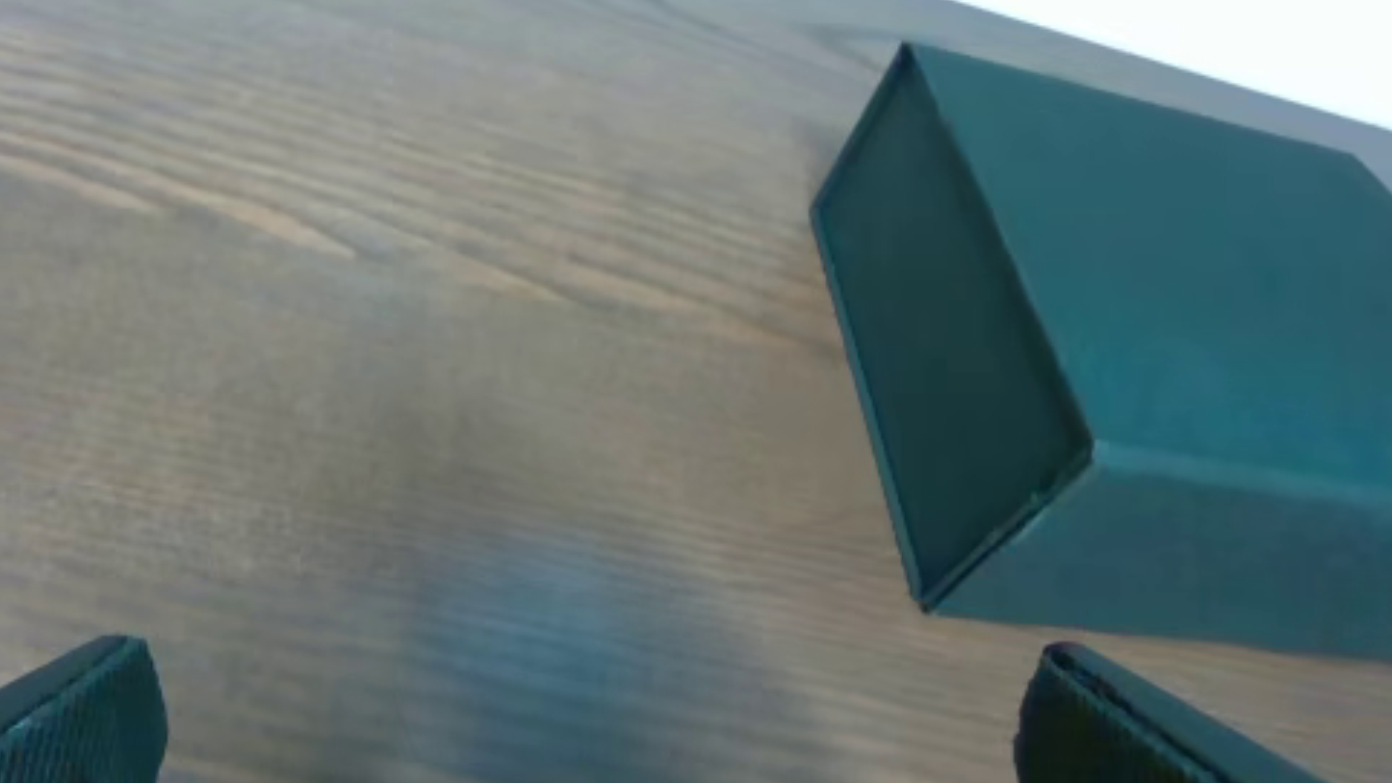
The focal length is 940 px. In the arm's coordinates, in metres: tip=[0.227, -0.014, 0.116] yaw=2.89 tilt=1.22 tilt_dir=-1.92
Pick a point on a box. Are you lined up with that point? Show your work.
Box: at (1171, 333)
Where the gripper would land, going straight down: below the image
Error right in the image ≈ 0.178 m
Error up in the image ≈ 0.138 m
Image right, in the arm's axes = (cos(yaw), sin(yaw)) = (cos(2.89), sin(2.89)) = (-0.969, 0.249)
Image up, in the arm's axes = (-sin(yaw), cos(yaw)) = (-0.249, -0.969)
Move = error right · image right + error up · image up = 0.178 · (-0.969, 0.249) + 0.138 · (-0.249, -0.969) = (-0.207, -0.089) m
Target = tip + move = (0.227, -0.014) + (-0.207, -0.089) = (0.020, -0.103) m
Distance to move = √((-0.207)² + (-0.089)²) = 0.225 m
Lined up (within 0.02 m)? 0.225 ≥ 0.02, so no
